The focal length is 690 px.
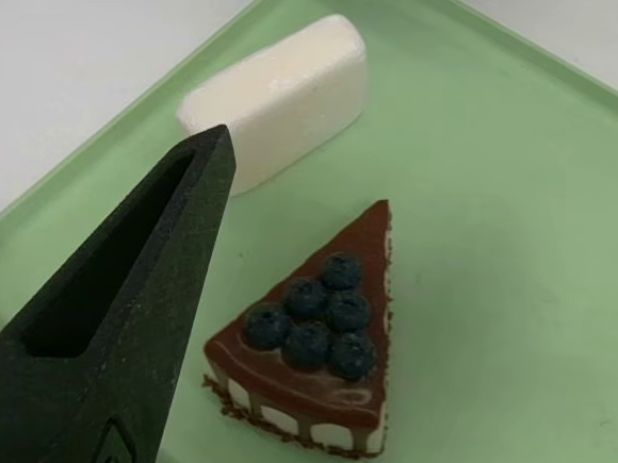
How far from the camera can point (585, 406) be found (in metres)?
0.279

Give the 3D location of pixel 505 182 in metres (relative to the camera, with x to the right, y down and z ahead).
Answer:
(0.096, -0.024, 0.327)

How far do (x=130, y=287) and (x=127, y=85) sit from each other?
30.3 cm

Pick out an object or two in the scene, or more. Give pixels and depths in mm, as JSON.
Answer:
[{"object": "chocolate cake slice", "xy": [313, 343], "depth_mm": 247}]

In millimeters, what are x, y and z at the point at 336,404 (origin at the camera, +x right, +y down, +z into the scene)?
(11, 59, 245)

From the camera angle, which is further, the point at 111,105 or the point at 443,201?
the point at 111,105

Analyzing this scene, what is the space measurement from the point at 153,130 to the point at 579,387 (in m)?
0.231

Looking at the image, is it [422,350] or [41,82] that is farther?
[41,82]

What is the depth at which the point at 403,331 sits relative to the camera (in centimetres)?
30.0

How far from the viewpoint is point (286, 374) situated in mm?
250

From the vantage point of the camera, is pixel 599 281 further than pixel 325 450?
Yes

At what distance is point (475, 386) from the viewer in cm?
28.7

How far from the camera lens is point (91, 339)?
0.292ft

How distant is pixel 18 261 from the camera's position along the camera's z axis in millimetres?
327

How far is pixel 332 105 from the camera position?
31.6cm

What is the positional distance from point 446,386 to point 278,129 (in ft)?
0.427

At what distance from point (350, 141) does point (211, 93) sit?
0.271 feet

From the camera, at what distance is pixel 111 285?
9.2 cm
